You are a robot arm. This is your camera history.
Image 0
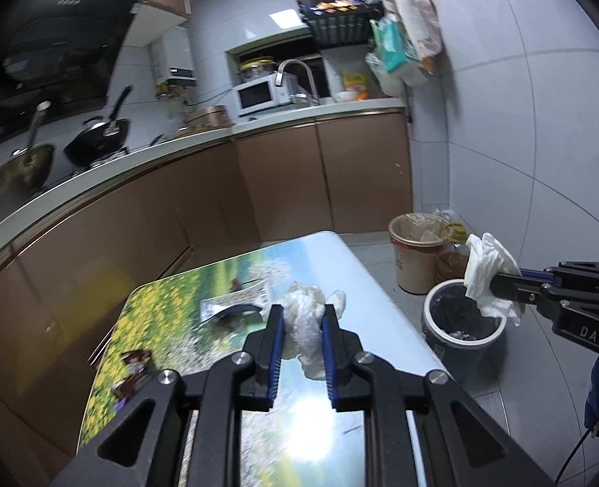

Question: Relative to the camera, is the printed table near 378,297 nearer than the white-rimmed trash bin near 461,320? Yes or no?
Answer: Yes

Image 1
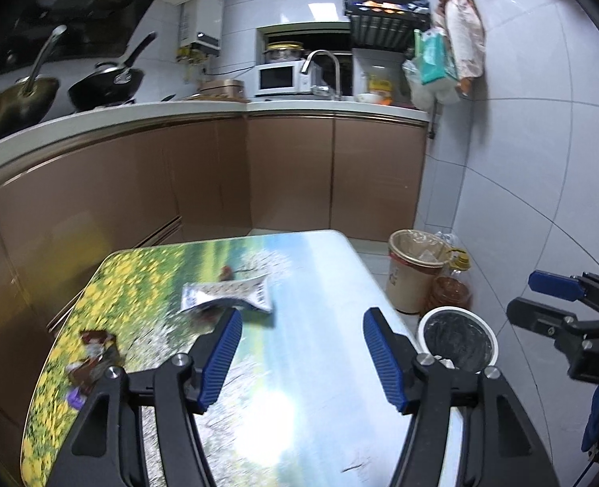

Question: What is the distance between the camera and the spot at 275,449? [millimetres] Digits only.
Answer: 172

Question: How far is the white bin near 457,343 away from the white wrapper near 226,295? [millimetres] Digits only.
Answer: 683

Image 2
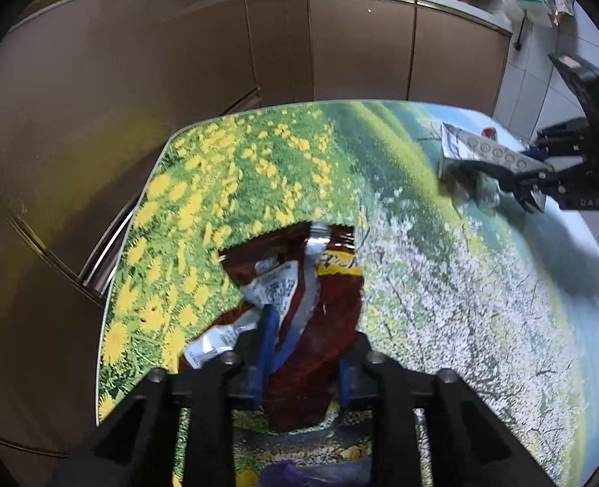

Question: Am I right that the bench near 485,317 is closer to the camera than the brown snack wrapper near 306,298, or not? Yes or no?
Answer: No

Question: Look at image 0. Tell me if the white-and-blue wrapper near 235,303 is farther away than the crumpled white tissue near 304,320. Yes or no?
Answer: Yes

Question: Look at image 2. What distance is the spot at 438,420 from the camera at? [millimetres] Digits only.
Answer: 52

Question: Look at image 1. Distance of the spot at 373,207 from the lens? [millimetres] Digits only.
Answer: 1204

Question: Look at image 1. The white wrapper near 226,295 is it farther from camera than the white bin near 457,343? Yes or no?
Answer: No

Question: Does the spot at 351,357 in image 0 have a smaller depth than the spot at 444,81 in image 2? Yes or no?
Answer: Yes

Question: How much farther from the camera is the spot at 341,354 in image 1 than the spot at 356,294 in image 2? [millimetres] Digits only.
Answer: 173

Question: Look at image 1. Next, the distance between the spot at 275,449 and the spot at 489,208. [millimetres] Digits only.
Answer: 886

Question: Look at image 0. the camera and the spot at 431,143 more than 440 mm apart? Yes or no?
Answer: Yes

